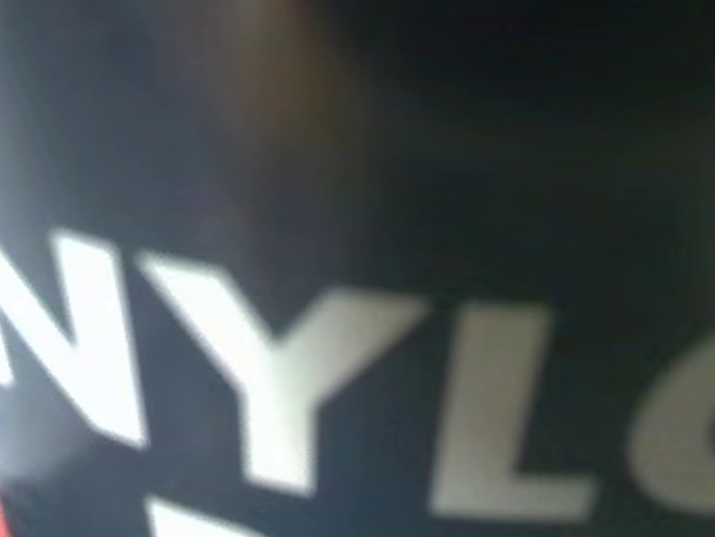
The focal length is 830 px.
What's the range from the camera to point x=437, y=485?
47 millimetres
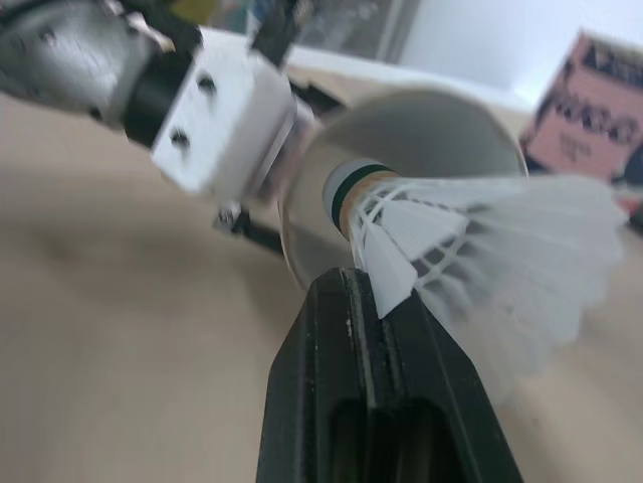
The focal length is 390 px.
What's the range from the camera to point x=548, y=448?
178 millimetres
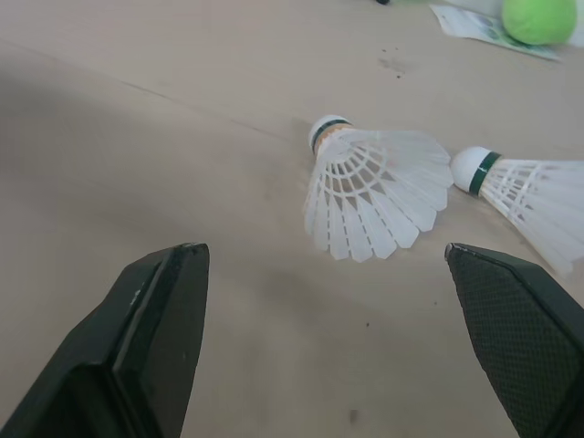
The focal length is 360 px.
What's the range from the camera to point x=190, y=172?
170 millimetres
